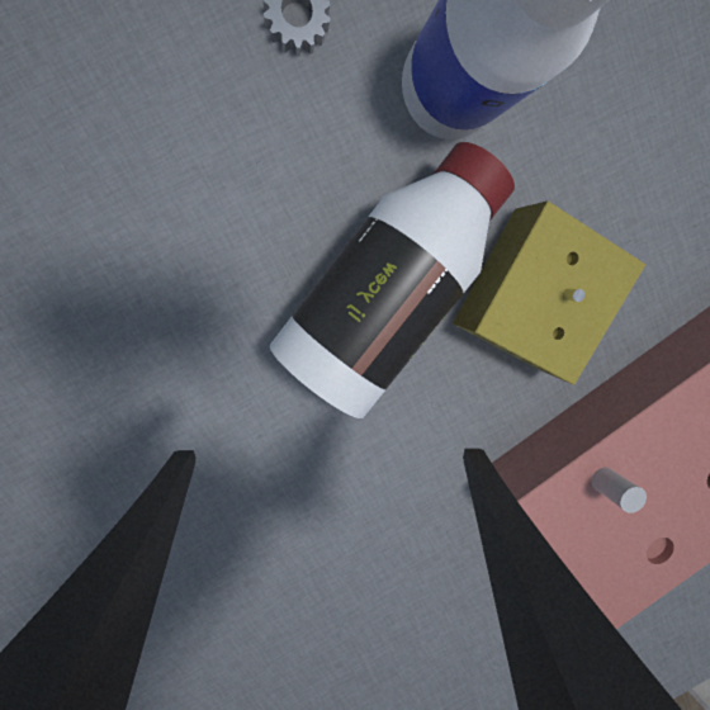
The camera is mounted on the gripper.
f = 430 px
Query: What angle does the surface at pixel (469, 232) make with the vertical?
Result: Approximately 57°.
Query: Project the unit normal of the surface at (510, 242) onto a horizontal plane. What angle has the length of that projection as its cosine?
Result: Approximately 0°.
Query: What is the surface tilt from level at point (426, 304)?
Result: Approximately 24°.
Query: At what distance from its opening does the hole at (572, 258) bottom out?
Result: Approximately 5 millimetres.
